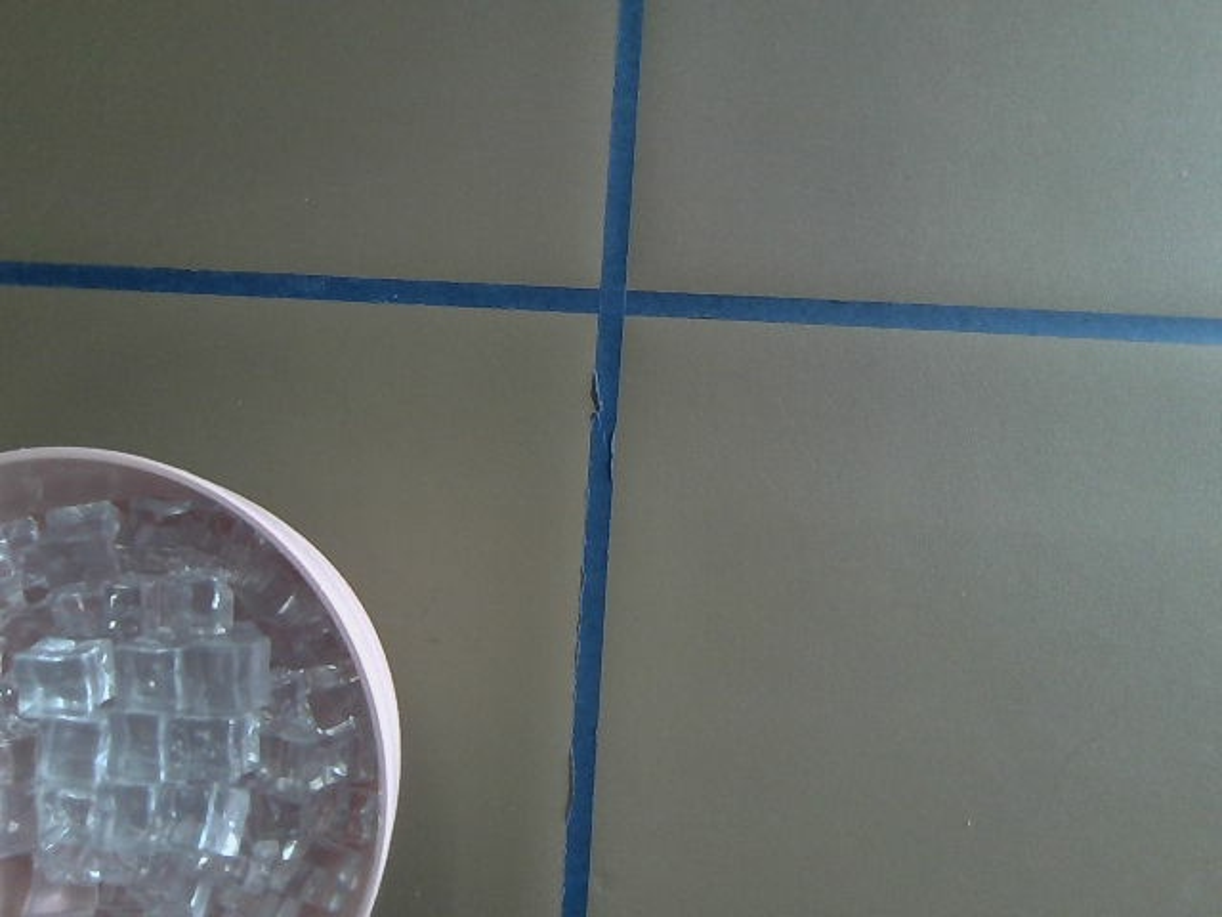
[INFO] grip width for the ice at (65,677): 33 millimetres
